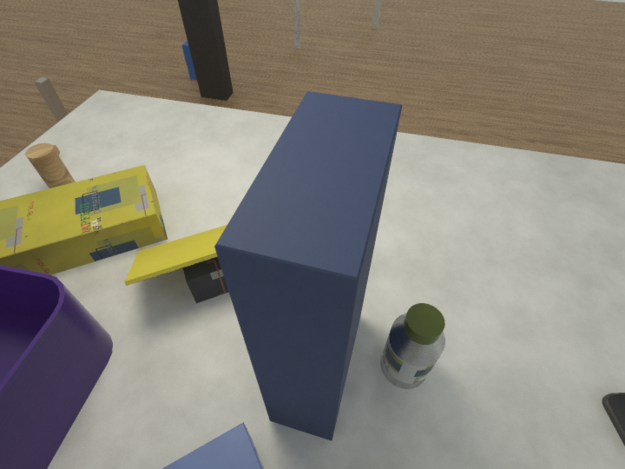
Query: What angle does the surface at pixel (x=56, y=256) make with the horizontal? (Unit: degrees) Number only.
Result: 90
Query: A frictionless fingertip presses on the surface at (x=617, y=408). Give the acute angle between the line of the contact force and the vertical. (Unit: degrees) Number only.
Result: 1
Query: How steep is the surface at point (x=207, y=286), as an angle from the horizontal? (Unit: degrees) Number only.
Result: 90
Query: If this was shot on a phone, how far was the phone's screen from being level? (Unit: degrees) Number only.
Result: 41
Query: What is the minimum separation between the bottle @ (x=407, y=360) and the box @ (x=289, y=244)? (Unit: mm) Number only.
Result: 28
